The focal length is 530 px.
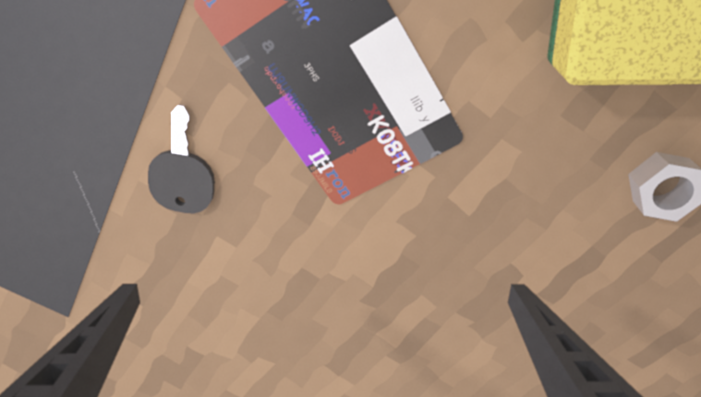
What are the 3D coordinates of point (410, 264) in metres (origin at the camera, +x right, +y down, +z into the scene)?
(0.024, 0.026, 0.208)

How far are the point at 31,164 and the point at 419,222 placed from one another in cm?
15.1

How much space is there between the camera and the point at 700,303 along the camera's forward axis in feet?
0.667

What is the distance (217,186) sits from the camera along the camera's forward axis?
20.0cm

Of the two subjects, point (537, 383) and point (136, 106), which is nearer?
point (136, 106)

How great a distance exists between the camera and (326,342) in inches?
9.14

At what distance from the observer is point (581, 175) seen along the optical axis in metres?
0.183

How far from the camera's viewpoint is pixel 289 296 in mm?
222

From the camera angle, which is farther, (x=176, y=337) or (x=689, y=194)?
(x=176, y=337)

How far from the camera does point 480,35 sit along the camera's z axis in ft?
0.539

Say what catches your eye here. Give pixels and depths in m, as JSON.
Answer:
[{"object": "card", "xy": [332, 72], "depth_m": 0.174}, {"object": "nut", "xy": [676, 198], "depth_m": 0.178}, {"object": "key", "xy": [181, 172], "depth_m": 0.195}]

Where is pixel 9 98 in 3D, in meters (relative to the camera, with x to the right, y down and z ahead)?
(-0.123, -0.036, 0.190)

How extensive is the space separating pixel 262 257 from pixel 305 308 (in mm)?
30

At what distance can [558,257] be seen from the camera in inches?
7.87

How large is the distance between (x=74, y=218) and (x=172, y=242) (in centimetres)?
4.0

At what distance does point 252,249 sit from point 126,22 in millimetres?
94

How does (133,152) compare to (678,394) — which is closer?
(133,152)

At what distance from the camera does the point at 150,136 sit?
0.192m
